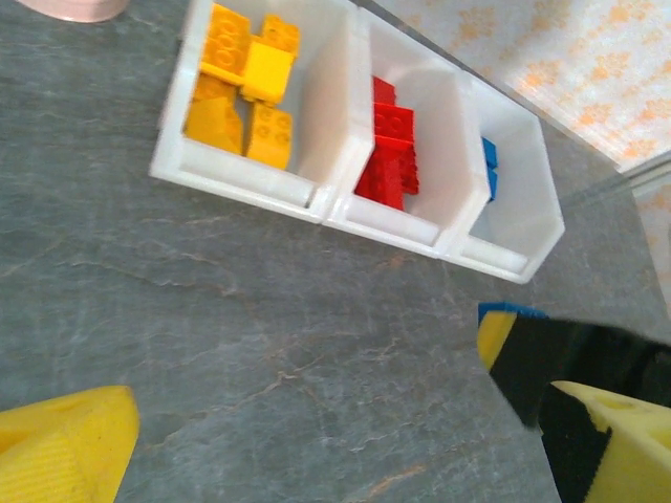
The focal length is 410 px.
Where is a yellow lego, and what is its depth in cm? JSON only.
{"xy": [268, 147], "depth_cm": 31.0}
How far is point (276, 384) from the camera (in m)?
0.274
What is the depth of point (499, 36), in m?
0.568
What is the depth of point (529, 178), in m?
0.429
